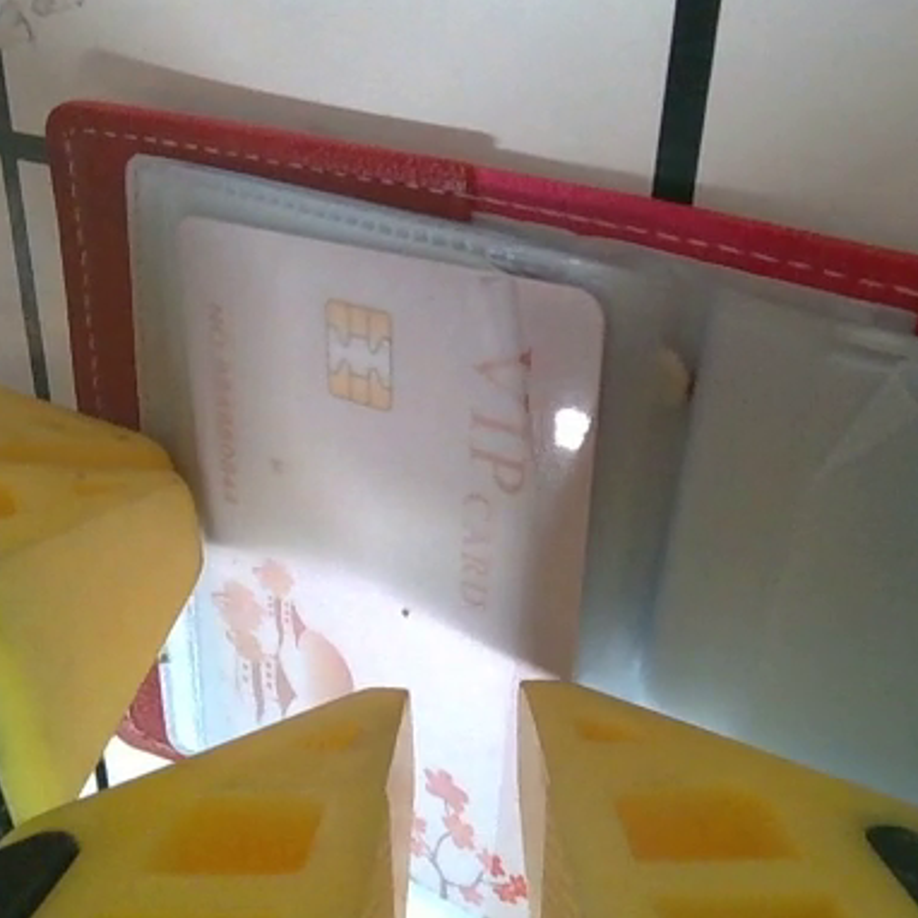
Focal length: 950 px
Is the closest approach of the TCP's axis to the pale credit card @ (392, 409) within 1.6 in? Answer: yes
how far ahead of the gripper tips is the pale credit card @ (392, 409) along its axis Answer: About 2.0 cm, forward only.
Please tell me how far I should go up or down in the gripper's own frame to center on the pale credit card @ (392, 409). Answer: Go 2.6 cm up.
